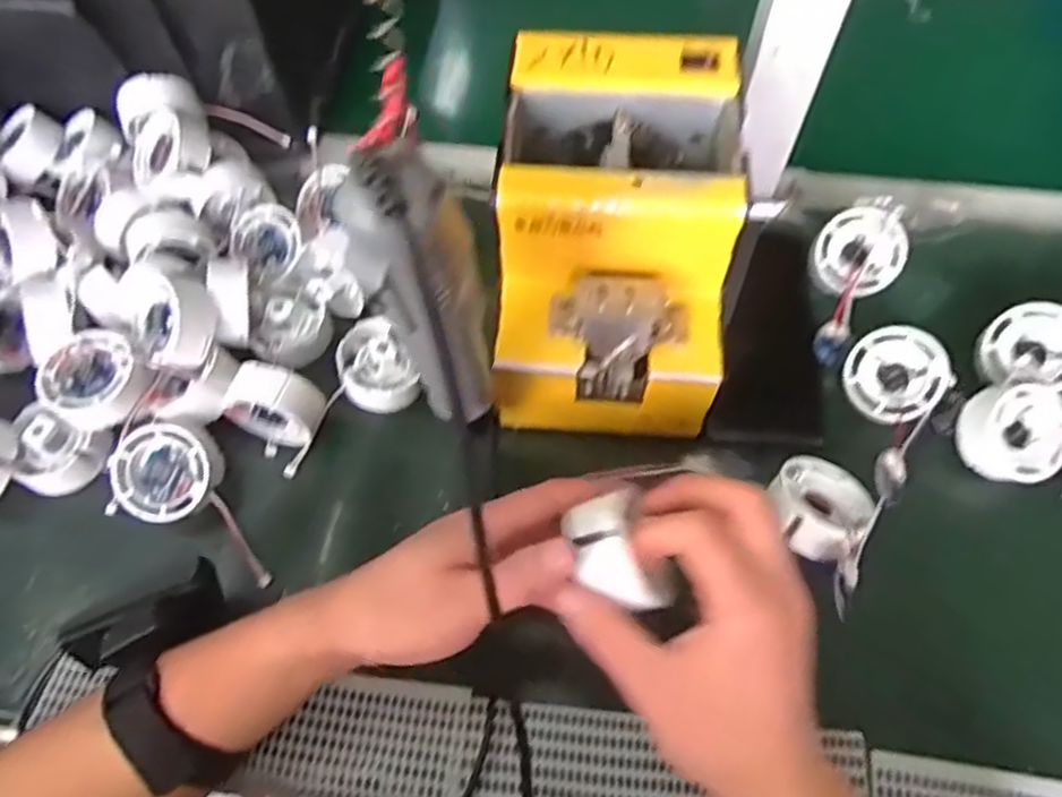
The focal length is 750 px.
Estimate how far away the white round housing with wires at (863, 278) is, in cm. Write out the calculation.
Edge pixels: (904, 212), (813, 342)
Physical span ~ 10.4 cm
Span in the image = sqrt((904 - 813)**2 + (342 - 212)**2) = 159 px
Depth = focal length * physical span / span in the image = 750 * 10.4 / 159 = 49.1 cm
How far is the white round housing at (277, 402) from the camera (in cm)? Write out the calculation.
Edge pixels: (230, 381), (318, 426)
Physical span ~ 6.0 cm
Span in the image = sqrt((318 - 230)**2 + (426 - 381)**2) = 99 px
Depth = focal length * physical span / span in the image = 750 * 6.0 / 99 = 45.5 cm
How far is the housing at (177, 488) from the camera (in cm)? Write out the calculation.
Edge pixels: (108, 504), (272, 583)
Physical span ~ 10.5 cm
Span in the image = sqrt((272 - 108)**2 + (583 - 504)**2) = 182 px
Depth = focal length * physical span / span in the image = 750 * 10.5 / 182 = 43.3 cm
